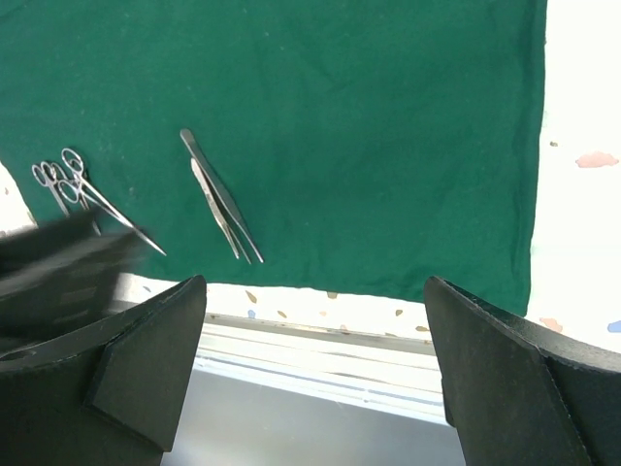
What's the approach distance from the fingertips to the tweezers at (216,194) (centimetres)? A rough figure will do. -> around 18 centimetres
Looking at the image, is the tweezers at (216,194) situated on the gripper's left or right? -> left
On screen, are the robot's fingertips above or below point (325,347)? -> above
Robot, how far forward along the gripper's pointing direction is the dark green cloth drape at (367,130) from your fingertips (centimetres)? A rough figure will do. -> around 15 centimetres
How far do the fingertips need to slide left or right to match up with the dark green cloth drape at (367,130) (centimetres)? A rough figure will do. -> 4 centimetres right
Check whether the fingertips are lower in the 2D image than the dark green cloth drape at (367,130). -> yes
